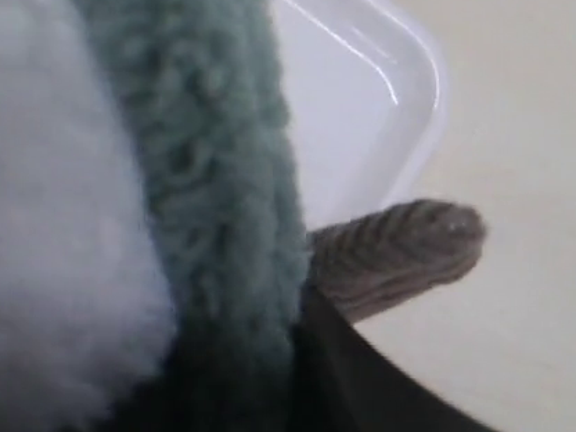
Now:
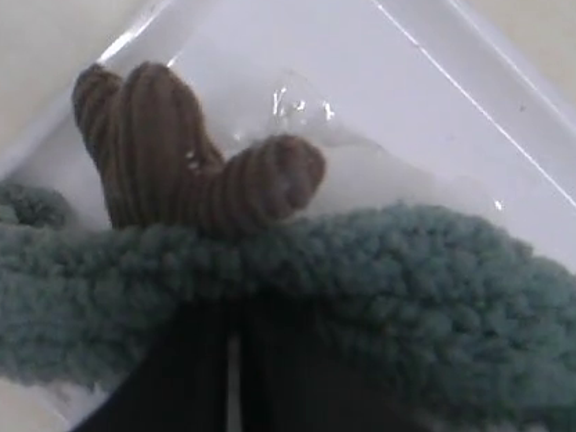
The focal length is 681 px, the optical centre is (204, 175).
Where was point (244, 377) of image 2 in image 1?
on the gripper
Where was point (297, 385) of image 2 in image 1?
on the gripper
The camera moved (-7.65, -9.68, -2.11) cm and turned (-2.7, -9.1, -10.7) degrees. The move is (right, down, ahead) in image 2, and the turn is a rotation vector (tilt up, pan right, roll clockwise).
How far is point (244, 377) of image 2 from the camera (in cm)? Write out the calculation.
Match in image 1: it moves with the camera, so can't triangulate
Depth by eye ≈ 10.6 cm
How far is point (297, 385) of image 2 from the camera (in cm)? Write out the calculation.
Match in image 1: it moves with the camera, so can't triangulate
Depth by eye ≈ 8.1 cm
